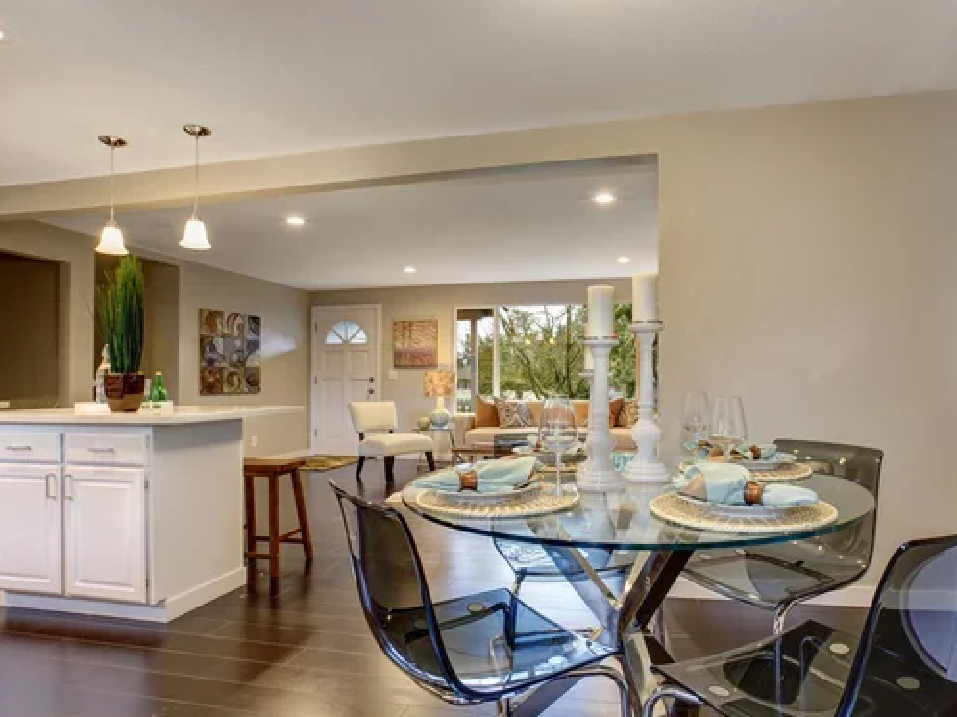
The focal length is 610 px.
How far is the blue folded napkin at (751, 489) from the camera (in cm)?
133.3
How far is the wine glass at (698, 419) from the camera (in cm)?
188.1
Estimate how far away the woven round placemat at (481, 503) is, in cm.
138.0
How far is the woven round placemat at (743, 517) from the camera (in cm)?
126.6
